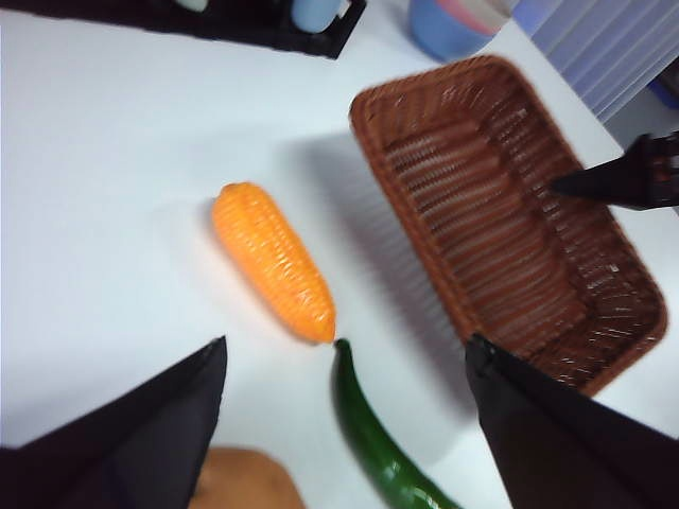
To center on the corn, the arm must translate left.
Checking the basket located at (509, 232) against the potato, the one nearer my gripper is the potato.
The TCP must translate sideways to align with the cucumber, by 2 cm right.
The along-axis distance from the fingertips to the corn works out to 20 cm.
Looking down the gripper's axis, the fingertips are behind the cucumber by 14 cm.
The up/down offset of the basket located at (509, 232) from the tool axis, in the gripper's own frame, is 7 cm down.
